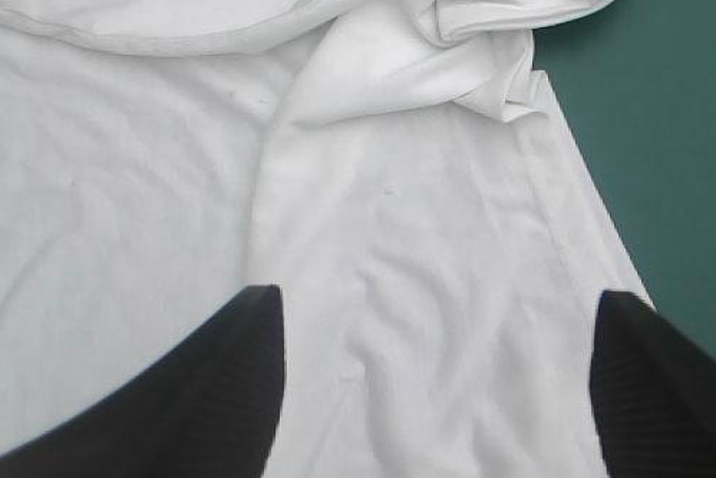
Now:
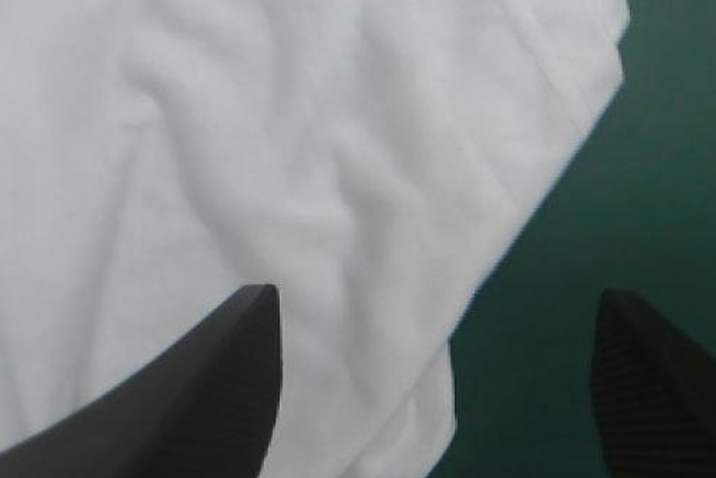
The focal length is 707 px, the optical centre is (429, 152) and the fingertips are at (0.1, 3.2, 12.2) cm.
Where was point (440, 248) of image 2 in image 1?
out of view
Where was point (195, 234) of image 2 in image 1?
[370, 465]
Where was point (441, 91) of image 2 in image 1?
[551, 388]
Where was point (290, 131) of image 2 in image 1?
[446, 399]
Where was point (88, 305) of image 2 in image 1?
out of view
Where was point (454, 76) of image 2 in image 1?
[559, 379]
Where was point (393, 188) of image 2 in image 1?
[513, 453]
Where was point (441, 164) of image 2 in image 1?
[546, 441]
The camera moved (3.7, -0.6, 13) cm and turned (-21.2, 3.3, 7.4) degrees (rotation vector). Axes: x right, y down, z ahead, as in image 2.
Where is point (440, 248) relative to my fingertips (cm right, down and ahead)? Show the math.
In image 1: out of view, so can't triangulate
Estimated depth ≈ 22.7 cm
Right of the camera = (x - centre x) · depth / focal length = (440 - 429) · 22.7 / 707 = 0.4 cm
Down from the camera = (y - centre y) · depth / focal length = (248 - 152) · 22.7 / 707 = 3.1 cm
Offset = (right, down, depth) - fingertips = (0.4, 3.1, 22.7) - (0.1, 3.2, 12.2) = (0.3, -0.1, 10.5) cm
Between the fingers? no
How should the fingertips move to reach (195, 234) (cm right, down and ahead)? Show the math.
In image 1: (370, 465)
Lens distortion: small
Without the rotation = (370, 465) rotated by (21.2, -3.3, -7.4) degrees = (357, 193)
Shift in x = 357 - 195 = 162 px
Pixels from centre = 357 - 429 = -72 px
Depth = (focal length · move right - pixels from centre · move ahead) / shift = (707 · 3.7 - (-72) · 13) / 162 = (2615.9 - (-936)) / 162 = 3551.9 / 162 = 21.9 cm
Right of the camera = (x - centre x) · depth / focal length = (195 - 429) · 21.9 / 707 = -7.2 cm
Down from the camera = (y - centre y) · depth / focal length = (234 - 152) · 21.9 / 707 = 2.5 cm
Offset = (right, down, depth) - fingertips = (-7.2, 2.5, 21.9) - (0.1, 3.2, 12.2) = (-7.3, -0.7, 9.7) cm
Between the fingers? no
